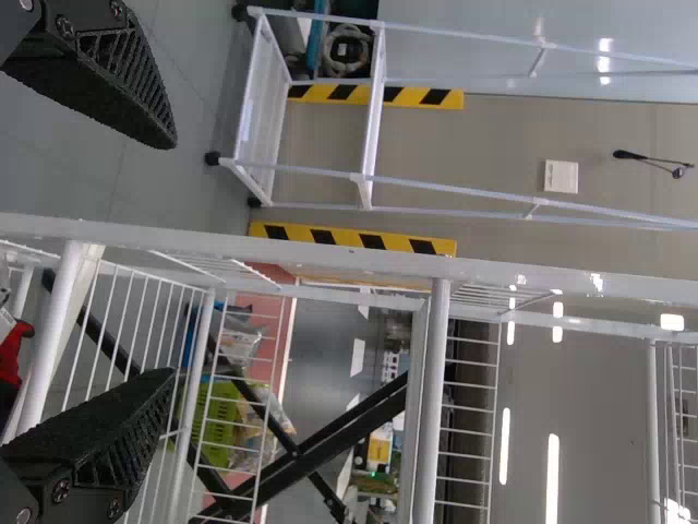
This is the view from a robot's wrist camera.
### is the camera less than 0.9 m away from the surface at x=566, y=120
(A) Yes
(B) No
B

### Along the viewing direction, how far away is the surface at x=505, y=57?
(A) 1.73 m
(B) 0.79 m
A

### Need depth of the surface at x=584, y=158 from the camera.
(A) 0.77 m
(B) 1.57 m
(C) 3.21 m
B

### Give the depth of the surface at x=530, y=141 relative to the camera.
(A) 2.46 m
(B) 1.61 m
B

